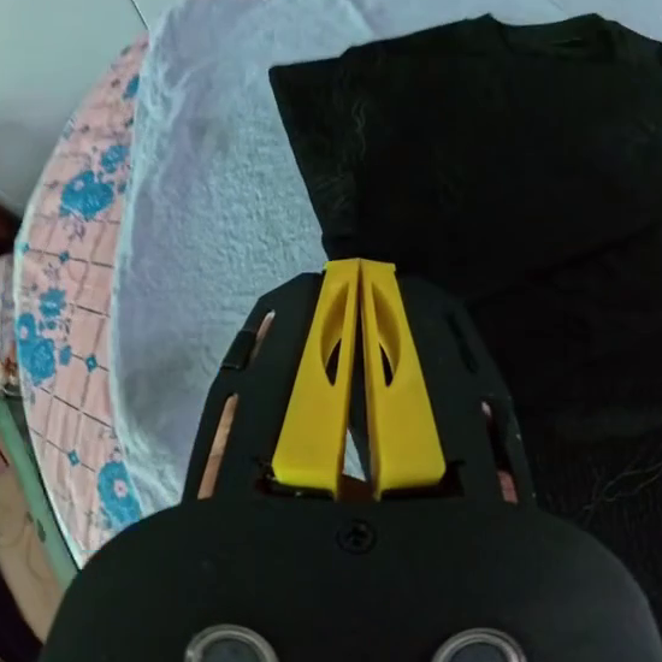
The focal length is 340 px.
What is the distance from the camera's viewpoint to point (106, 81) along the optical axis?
17.84 inches

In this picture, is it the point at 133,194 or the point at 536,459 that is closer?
the point at 536,459

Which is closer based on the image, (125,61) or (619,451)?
(619,451)

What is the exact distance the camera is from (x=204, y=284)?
0.314m

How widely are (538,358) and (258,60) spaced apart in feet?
1.650

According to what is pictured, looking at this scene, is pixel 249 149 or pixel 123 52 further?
pixel 123 52

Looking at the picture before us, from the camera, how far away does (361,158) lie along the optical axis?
28.4 centimetres

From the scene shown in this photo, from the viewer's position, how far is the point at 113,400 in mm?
277

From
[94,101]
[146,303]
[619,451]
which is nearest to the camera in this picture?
[619,451]

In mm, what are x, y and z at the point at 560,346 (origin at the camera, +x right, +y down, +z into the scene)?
(181, 18, 235)

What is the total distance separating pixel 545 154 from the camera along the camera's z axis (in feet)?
0.866

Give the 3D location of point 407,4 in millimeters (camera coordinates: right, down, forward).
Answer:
(114, -507, 365)

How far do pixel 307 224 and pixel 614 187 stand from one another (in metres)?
0.316

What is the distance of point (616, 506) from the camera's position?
0.701 ft

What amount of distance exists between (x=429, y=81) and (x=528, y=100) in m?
0.119

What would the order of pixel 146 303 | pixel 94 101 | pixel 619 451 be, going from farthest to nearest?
pixel 94 101
pixel 146 303
pixel 619 451

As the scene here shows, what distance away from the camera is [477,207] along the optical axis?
0.861 feet

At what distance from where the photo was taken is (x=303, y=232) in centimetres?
31.4

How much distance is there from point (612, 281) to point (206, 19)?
2.269ft

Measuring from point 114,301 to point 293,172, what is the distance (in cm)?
22.7

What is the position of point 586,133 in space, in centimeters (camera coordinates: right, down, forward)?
(27.9, -20.5, 26.1)

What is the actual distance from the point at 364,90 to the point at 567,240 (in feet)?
0.834

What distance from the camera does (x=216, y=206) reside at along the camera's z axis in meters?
0.332
